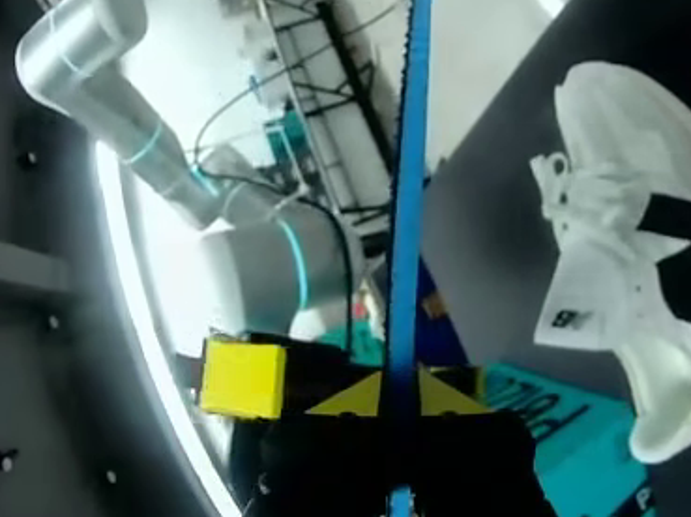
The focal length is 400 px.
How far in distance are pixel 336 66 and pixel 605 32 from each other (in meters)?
3.634

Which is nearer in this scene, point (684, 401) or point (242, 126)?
point (684, 401)

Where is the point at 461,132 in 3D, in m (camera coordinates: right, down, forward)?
(0.650, -0.715, 2.092)

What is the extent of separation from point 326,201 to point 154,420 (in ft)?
7.378

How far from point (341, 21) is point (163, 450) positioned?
4.066m

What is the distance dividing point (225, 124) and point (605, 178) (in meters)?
3.375

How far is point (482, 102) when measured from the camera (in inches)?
69.79

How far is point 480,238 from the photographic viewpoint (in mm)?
613

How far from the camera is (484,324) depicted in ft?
2.424

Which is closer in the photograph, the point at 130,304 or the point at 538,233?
the point at 538,233

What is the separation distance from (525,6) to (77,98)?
4.894 ft

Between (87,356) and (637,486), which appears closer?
(637,486)

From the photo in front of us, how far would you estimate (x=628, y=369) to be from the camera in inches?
9.28

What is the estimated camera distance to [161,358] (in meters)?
2.788

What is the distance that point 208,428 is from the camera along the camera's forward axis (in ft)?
9.982

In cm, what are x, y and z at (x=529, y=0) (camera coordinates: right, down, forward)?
(66.1, -96.3, 113.3)

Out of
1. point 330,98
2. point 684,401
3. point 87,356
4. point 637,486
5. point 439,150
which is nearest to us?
point 684,401

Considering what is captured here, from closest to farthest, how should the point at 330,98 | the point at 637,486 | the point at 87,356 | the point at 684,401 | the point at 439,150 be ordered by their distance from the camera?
the point at 684,401 → the point at 637,486 → the point at 439,150 → the point at 87,356 → the point at 330,98

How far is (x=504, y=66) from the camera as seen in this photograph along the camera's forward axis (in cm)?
148.7

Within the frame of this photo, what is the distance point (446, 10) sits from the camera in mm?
1691

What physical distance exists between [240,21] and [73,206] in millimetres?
2395

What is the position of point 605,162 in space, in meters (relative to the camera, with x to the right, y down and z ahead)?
(0.168, -0.061, 0.211)

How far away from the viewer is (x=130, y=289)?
2.784 m
